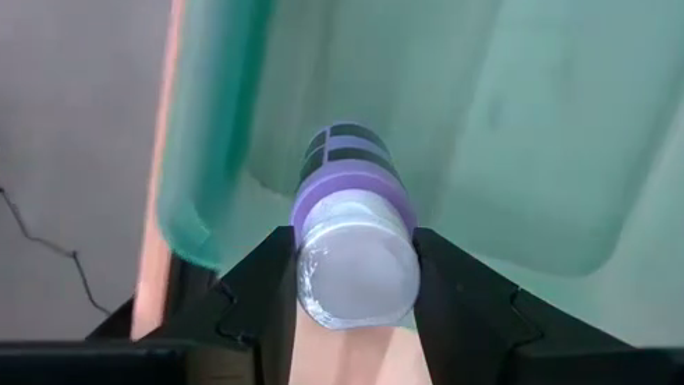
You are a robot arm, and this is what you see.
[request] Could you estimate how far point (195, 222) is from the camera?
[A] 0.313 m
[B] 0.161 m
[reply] [B] 0.161 m
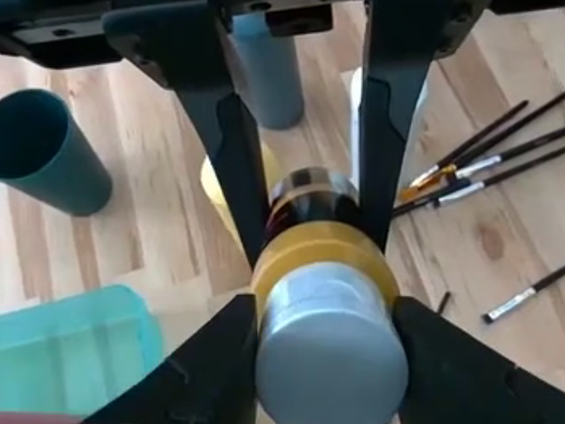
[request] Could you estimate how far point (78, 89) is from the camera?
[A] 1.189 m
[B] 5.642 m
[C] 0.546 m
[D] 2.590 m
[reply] [C] 0.546 m
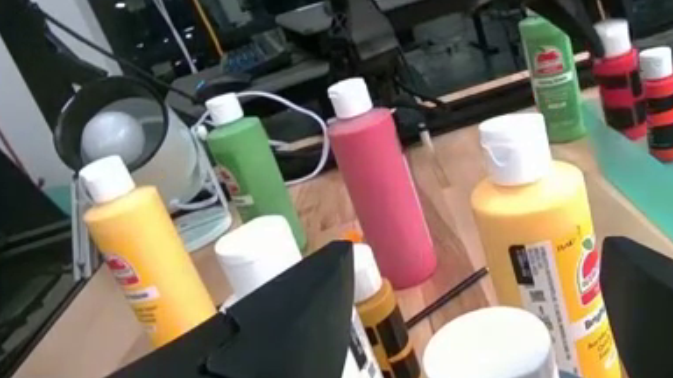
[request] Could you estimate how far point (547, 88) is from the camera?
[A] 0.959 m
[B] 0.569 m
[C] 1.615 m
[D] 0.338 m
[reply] [B] 0.569 m
